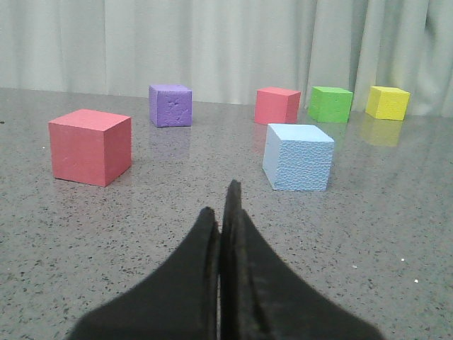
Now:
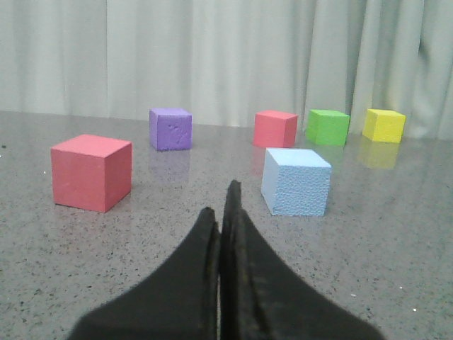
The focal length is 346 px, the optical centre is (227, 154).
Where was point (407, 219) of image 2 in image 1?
[409, 194]
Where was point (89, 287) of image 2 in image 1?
[90, 258]
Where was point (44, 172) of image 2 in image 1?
[44, 147]
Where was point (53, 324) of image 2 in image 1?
[54, 293]
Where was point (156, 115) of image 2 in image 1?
[156, 91]
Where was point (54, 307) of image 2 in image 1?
[55, 277]
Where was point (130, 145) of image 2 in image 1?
[130, 120]
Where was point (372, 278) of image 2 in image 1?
[374, 251]
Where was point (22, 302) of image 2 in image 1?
[22, 273]
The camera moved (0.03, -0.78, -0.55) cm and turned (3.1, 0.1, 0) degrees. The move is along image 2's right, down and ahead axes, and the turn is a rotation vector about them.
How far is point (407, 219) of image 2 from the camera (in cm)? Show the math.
Match in image 1: (409, 194)
Lens distortion: small
With the camera's turn undone = (409, 194) rotated by (-3.1, -0.1, 0) degrees = (410, 213)
Shift in y = 213 - 219 = -6 px, too small to triangulate
Depth by eye ~ 40.0 cm
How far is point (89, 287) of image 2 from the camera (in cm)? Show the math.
Match in image 1: (90, 258)
Lens distortion: small
With the camera's turn undone = (90, 258) rotated by (-3.1, -0.1, 0) degrees = (87, 279)
Shift in y = 279 - 287 = -8 px, too small to triangulate
Depth by eye ~ 25.3 cm
